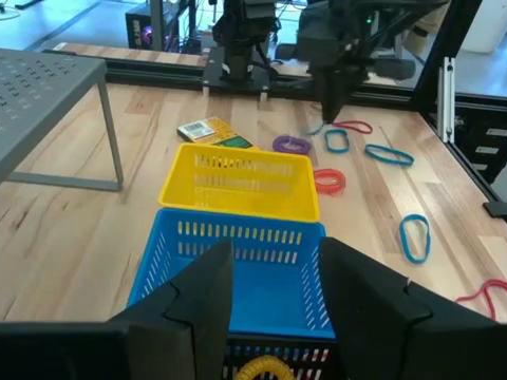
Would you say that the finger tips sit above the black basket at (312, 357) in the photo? yes
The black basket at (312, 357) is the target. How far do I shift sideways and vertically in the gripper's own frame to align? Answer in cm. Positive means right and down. (+3.4, +13.7)
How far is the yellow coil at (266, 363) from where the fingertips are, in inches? 6.1
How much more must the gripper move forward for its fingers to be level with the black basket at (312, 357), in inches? 3.6
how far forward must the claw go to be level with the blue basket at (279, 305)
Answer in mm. 161
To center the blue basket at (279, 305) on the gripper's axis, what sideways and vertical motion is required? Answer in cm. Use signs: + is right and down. (+1.7, +14.7)
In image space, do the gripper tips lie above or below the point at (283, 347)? above
